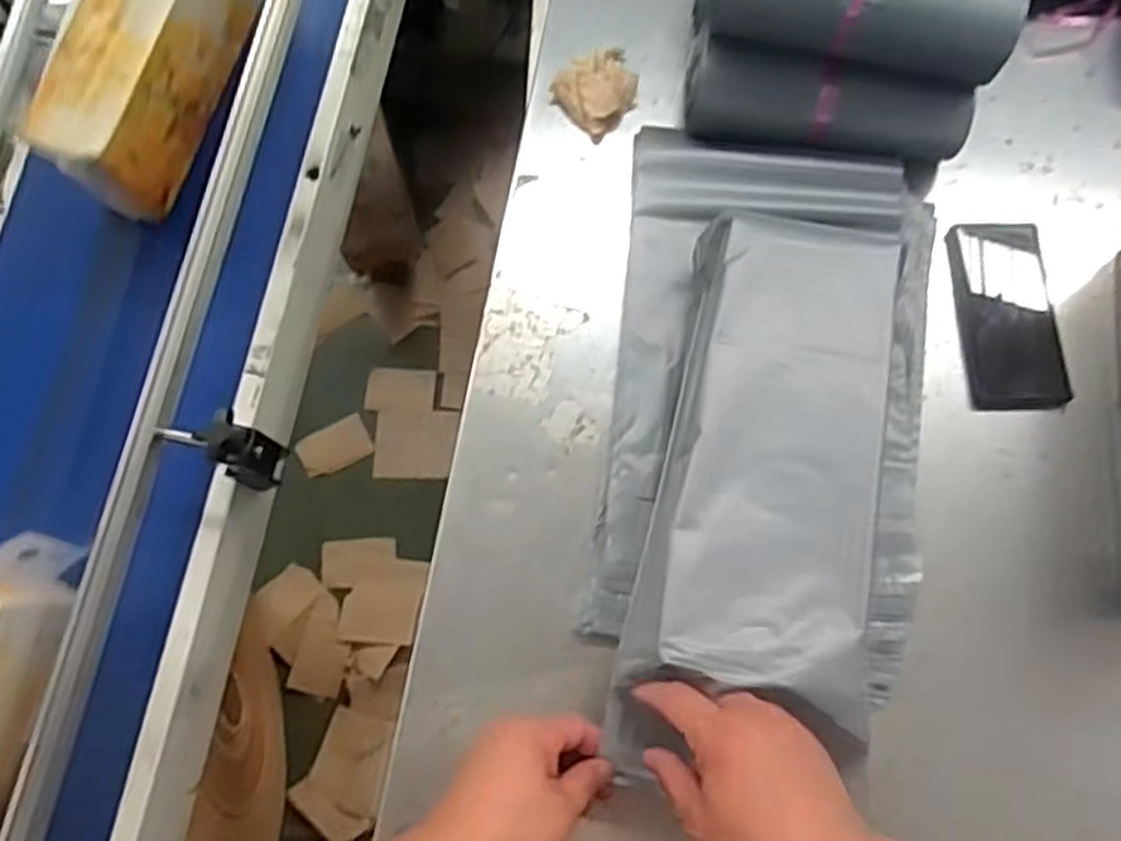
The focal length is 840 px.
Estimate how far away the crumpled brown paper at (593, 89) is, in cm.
78.9
